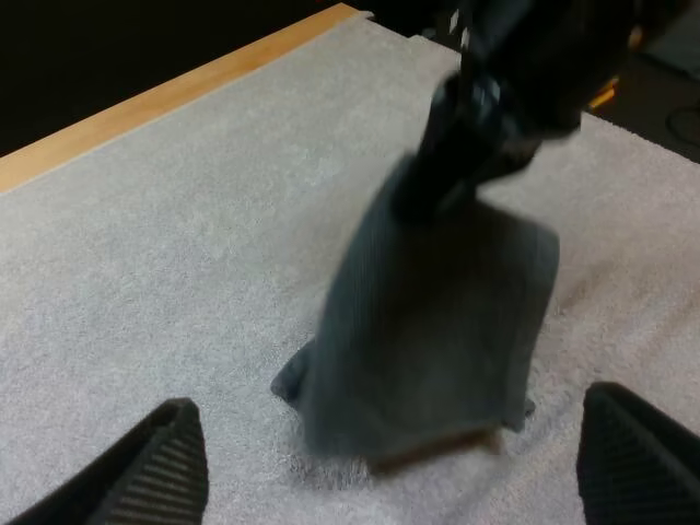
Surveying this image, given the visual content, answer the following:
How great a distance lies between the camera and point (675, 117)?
3.435 ft

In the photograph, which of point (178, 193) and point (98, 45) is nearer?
point (178, 193)

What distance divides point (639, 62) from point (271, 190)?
0.838m

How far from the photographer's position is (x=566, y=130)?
0.903 ft

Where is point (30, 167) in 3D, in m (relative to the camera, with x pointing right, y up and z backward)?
(-0.309, 0.099, -0.622)

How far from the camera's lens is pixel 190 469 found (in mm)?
93

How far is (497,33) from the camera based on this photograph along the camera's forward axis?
259 millimetres

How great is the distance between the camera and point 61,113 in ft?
2.248

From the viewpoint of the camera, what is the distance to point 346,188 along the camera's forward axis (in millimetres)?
608

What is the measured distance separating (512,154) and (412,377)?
0.476 feet

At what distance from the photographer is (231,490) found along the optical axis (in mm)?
416

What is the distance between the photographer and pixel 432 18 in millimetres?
870

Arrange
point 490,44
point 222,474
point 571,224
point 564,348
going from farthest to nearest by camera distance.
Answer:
point 571,224, point 564,348, point 222,474, point 490,44

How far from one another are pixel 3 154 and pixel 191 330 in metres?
0.304

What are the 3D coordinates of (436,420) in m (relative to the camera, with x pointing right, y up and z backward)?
(0.042, -0.085, -0.387)

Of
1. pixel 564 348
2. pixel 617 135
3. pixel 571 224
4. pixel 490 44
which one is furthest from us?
pixel 617 135

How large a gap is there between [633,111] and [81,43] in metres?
0.798

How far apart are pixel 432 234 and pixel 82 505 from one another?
27.3 cm

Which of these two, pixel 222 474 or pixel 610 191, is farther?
pixel 610 191

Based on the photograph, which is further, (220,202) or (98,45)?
(98,45)

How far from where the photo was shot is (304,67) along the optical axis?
0.739 meters

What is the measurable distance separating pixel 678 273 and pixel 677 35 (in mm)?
730

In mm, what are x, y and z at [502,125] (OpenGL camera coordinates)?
(55, 59, -266)
